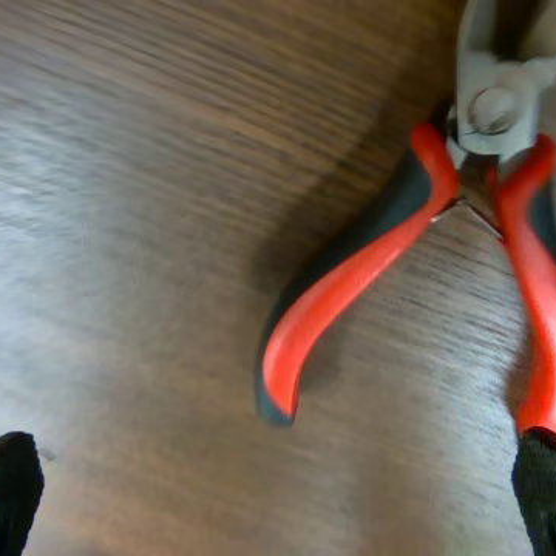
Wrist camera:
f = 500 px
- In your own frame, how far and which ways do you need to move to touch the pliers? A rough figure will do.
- Travel 33 mm right, 59 mm up and 9 mm forward.
